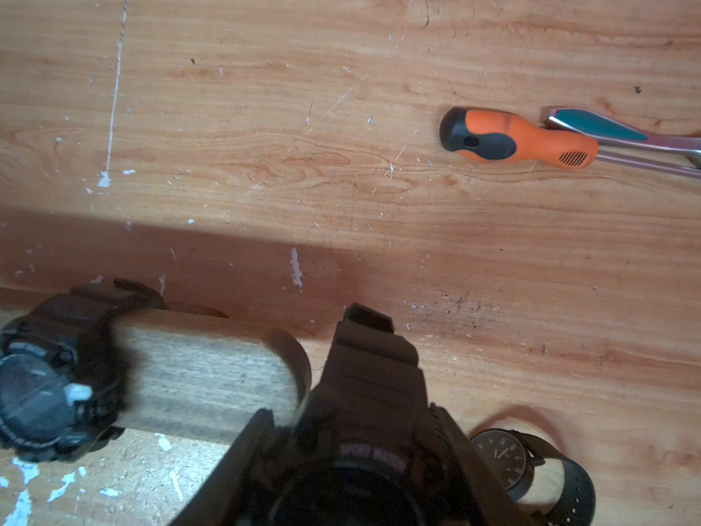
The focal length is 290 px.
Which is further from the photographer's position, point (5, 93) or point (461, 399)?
point (5, 93)

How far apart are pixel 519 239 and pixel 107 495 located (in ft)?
1.104

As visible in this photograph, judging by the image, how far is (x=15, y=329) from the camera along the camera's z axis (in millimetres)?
122

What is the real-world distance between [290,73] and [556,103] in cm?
22.2

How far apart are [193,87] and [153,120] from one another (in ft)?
0.141

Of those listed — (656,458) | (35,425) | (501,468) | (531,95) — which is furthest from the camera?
(531,95)

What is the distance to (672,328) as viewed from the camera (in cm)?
20.7

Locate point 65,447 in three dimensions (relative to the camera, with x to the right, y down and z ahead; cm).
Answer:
(-11.5, 7.0, 12.1)

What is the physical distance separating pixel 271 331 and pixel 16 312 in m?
0.120

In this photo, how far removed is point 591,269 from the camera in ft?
0.706

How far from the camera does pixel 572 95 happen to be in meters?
0.237

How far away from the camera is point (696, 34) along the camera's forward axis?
241 millimetres

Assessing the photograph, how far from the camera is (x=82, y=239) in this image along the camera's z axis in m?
0.233

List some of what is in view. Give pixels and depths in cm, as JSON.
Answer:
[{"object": "black watch", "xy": [38, 399], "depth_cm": 11.9}, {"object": "screwdriver", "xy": [520, 141], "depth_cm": 20.4}, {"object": "ratchet", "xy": [669, 141], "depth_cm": 22.3}]

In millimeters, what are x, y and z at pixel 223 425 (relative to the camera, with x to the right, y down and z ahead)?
(-57, 68, 133)

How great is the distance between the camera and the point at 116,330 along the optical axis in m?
0.132

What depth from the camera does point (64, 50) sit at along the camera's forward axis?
0.262 metres

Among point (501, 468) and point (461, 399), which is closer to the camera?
point (501, 468)
